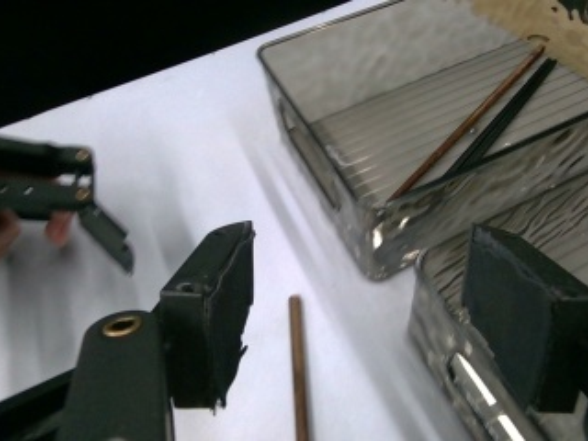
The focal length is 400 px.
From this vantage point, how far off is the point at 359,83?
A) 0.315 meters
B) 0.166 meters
A)

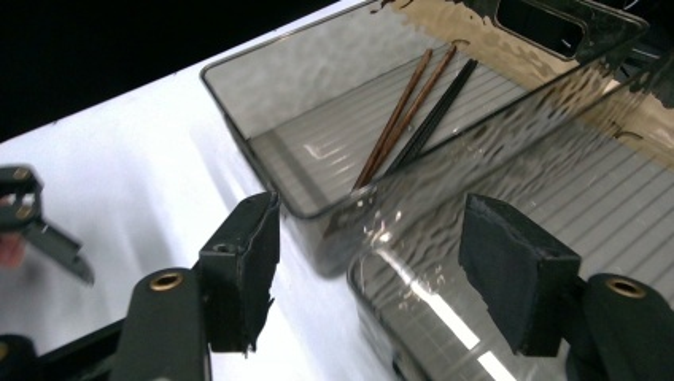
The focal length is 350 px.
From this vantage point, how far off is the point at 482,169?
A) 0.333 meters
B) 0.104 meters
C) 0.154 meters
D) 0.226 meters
D)

